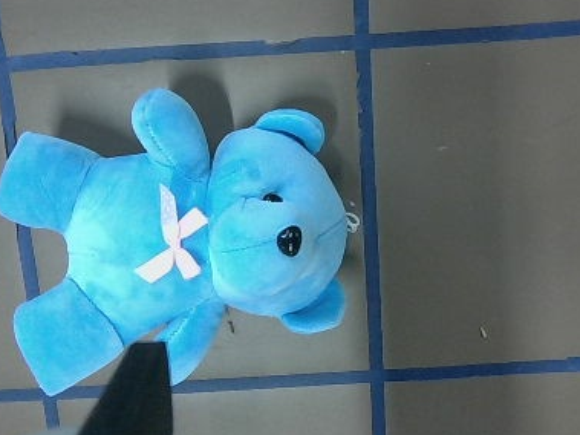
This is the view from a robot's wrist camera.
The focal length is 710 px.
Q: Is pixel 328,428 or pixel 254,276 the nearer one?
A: pixel 254,276
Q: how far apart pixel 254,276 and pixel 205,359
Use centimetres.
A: 12.5 centimetres
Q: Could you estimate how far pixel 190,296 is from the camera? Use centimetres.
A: 42.5 centimetres
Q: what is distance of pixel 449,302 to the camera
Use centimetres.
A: 48.4 centimetres
